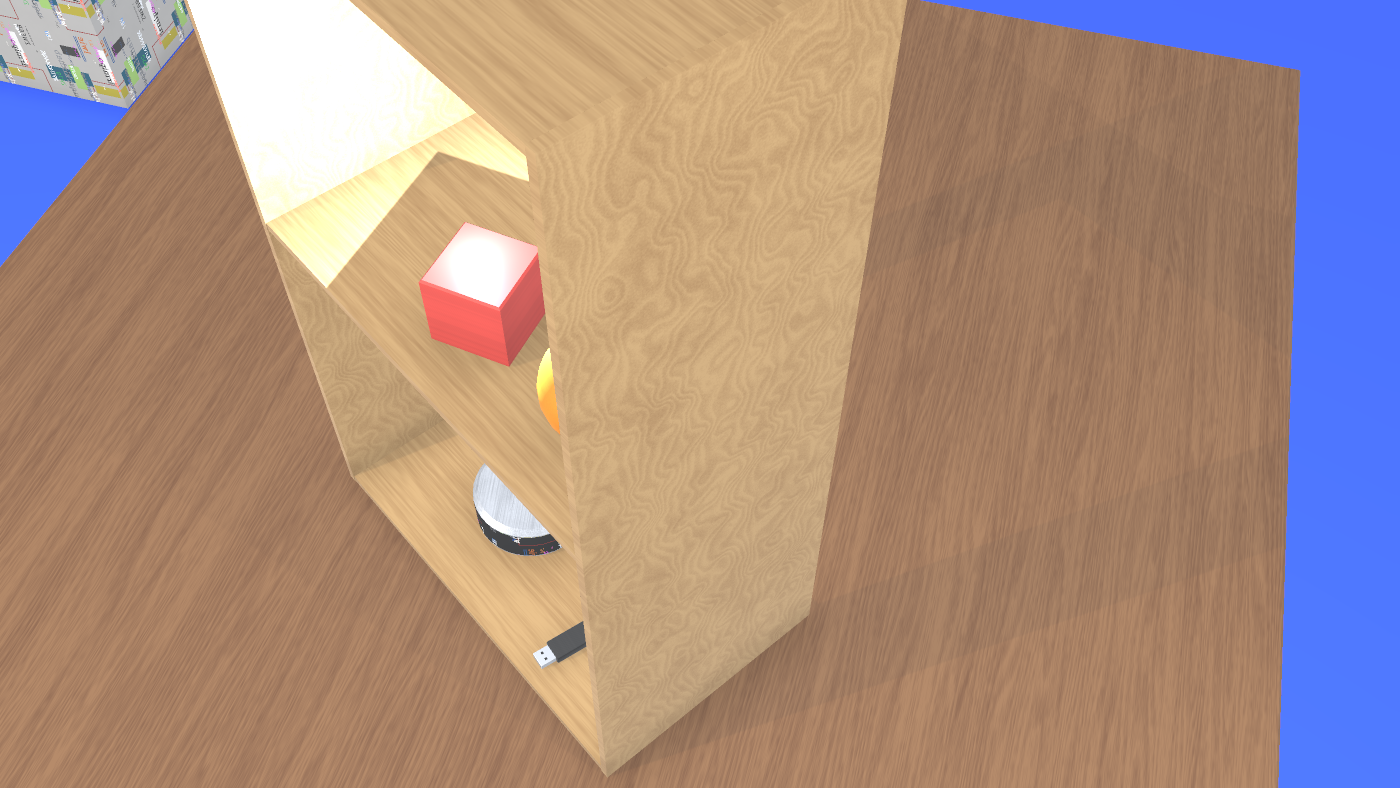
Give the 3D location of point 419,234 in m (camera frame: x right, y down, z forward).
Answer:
(-0.170, -0.096, 0.816)

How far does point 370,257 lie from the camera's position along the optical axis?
80.4 cm

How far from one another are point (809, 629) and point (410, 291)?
0.385m

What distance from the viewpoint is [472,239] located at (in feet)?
2.445

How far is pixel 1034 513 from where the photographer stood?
3.395 ft

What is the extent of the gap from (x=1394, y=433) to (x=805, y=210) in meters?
1.870

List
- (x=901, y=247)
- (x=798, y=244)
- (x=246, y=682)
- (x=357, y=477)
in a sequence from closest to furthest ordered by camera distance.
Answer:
(x=798, y=244) → (x=246, y=682) → (x=357, y=477) → (x=901, y=247)

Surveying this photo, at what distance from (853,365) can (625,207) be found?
62.9 cm

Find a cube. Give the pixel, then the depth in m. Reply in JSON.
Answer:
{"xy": [484, 294], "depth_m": 0.721}

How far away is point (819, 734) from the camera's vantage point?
3.034 feet

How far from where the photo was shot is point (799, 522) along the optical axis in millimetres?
849

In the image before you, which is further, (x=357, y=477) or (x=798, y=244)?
(x=357, y=477)

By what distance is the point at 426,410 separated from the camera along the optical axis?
3.449ft

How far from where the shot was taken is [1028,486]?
3.444 feet

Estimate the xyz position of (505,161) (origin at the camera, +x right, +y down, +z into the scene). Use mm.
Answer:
(-123, -147, 855)

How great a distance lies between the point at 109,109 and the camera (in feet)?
8.437

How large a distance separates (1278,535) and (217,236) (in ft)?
3.020

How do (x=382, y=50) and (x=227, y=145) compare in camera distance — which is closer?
(x=382, y=50)
